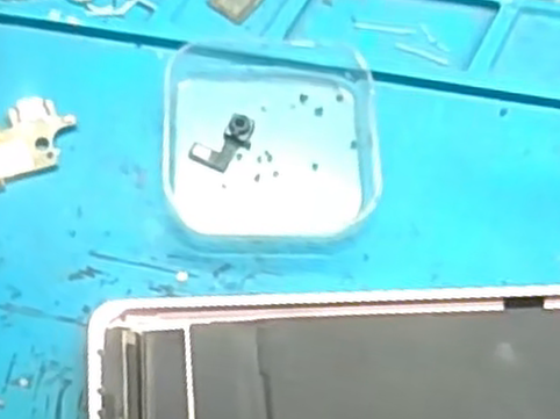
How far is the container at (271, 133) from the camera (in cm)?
26.3
